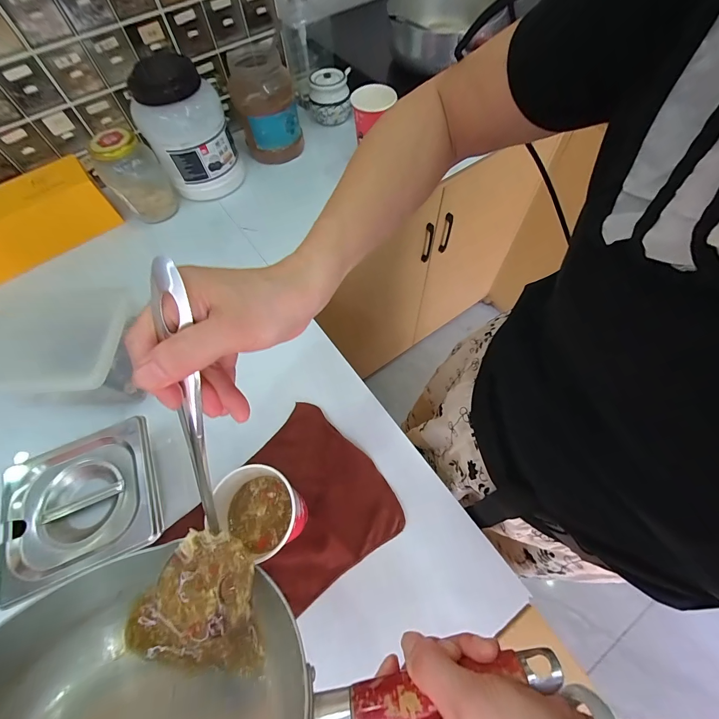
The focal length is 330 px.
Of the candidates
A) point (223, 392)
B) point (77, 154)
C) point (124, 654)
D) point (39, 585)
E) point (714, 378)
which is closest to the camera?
point (714, 378)

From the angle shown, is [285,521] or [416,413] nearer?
[285,521]

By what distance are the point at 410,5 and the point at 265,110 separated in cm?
43.0

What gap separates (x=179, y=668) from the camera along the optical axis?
26.7cm

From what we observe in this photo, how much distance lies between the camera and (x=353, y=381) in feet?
1.71

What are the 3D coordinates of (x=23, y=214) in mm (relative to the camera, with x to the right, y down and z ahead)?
(-624, -269, 615)

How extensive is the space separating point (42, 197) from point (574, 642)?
5.666 feet

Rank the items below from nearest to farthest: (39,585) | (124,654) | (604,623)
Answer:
(124,654), (39,585), (604,623)

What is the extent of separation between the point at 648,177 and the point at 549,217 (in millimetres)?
641

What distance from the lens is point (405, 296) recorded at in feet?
3.33

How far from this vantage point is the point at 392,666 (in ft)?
0.74

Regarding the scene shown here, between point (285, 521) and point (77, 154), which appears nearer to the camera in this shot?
point (285, 521)

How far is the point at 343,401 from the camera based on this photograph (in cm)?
52.4

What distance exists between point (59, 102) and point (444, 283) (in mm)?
972

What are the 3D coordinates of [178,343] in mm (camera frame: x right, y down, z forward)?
(-98, -9, 179)

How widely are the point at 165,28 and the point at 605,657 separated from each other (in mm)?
1832

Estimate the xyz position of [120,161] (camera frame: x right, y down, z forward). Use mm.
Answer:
(-415, -344, 576)

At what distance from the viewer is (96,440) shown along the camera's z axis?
427 mm

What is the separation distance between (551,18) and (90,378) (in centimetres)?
57.6

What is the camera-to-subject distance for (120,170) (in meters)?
0.58

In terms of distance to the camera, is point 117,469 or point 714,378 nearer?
point 714,378

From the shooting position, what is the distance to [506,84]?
23.8 centimetres

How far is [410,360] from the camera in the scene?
1467 millimetres
